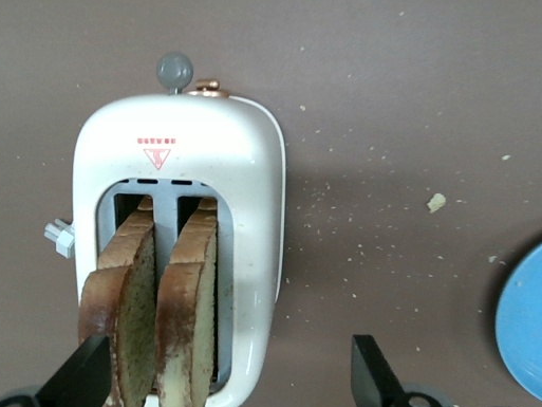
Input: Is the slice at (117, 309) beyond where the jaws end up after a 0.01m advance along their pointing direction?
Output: Yep.
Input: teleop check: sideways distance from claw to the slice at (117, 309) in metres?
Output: 0.059m left.
